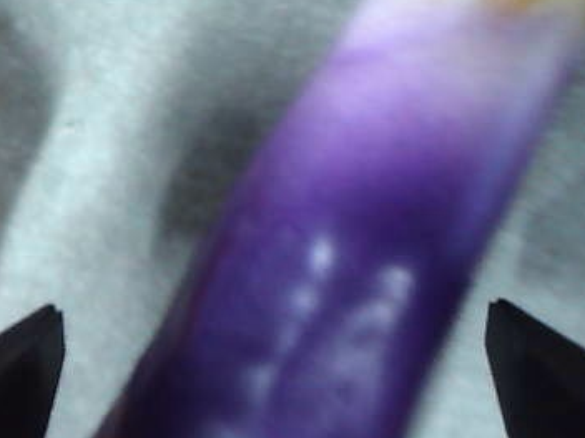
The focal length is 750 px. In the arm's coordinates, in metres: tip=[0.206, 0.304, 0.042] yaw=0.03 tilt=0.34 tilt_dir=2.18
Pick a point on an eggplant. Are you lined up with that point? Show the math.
Eggplant: pixel (344, 299)
Where the gripper would land: (280, 326)
Gap right in the picture ≈ 0.012 m
Gap up in the picture ≈ 0.011 m
Picture right, in the arm's axes = (cos(yaw), sin(yaw)) = (cos(0.03), sin(0.03)) = (1.000, 0.030)
Picture up, in the arm's axes = (-sin(yaw), cos(yaw)) = (-0.030, 1.000)
Move = gap right × picture right + gap up × picture up = 0.012 × (1.000, 0.030) + 0.011 × (-0.030, 1.000) = (0.012, 0.011) m
New position = tip + move = (0.206, 0.304) + (0.012, 0.011) = (0.218, 0.315) m
Length of the move = √(0.012² + 0.011²) = 0.016 m
Lined up (within 0.02 m)? 0.016 < 0.02, so yes
